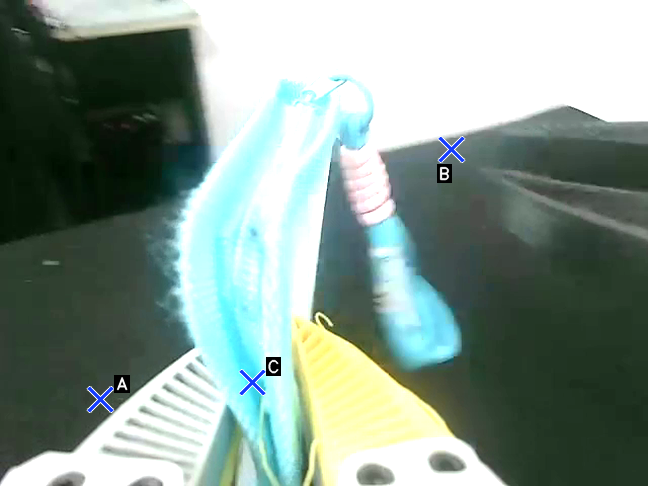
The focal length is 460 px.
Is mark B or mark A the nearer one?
mark A
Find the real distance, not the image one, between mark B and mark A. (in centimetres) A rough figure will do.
roughly 46 cm
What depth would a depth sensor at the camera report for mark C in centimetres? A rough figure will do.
roughly 10 cm
